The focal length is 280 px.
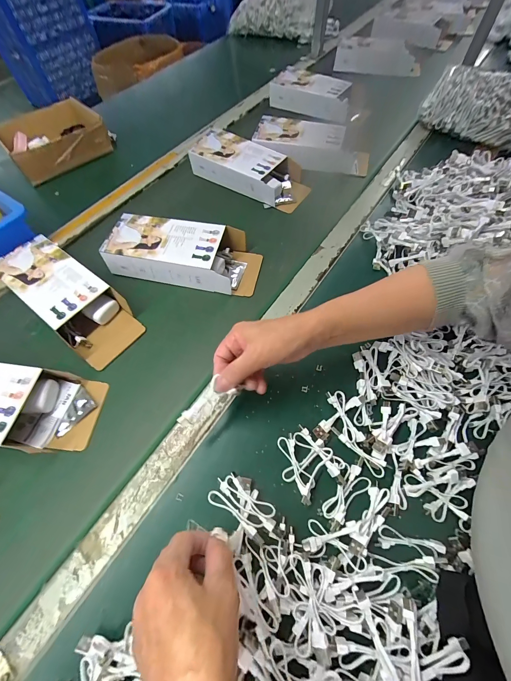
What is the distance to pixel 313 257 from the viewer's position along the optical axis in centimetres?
49.8

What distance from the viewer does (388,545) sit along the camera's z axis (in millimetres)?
293

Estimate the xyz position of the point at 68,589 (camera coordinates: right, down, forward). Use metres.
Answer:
(-0.195, 0.260, 0.283)

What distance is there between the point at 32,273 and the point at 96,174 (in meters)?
0.409

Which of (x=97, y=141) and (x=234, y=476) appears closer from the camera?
(x=234, y=476)

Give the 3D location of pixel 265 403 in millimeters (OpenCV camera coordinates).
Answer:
(12, 86, 374)

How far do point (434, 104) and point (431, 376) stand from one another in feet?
2.117

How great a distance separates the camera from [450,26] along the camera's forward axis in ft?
3.123

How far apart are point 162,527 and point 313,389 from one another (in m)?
0.246

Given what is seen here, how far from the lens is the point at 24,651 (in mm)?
260

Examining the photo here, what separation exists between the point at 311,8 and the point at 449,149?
74.2 centimetres

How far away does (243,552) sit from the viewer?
0.288 metres

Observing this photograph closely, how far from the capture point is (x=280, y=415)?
1.204 feet

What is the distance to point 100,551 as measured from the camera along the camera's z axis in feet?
0.982

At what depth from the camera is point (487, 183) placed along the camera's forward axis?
18.93 inches

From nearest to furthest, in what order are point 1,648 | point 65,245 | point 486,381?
point 1,648 → point 486,381 → point 65,245

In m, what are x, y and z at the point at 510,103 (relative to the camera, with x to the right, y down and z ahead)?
(0.516, -0.478, 0.590)

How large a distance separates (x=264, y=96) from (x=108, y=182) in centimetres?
47.1

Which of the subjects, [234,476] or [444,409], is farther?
[444,409]

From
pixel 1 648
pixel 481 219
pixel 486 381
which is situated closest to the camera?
pixel 1 648

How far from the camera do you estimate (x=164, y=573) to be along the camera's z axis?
195 millimetres

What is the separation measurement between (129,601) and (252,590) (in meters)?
0.133

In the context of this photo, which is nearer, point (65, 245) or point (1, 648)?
point (1, 648)
